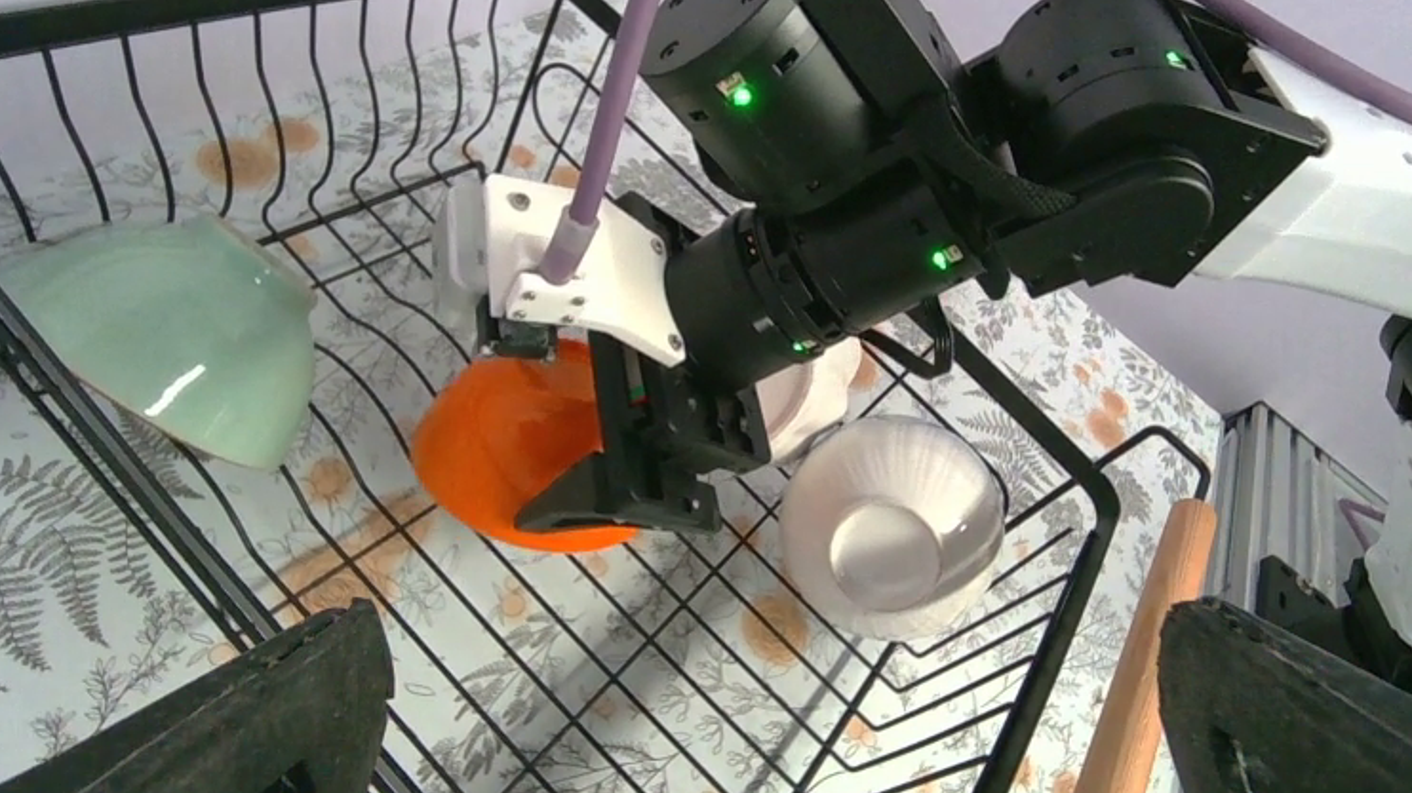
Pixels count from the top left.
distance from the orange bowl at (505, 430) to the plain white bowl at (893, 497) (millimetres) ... 180
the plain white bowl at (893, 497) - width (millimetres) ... 112
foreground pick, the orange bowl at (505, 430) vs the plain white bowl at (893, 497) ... orange bowl
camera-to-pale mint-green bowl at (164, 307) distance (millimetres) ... 291
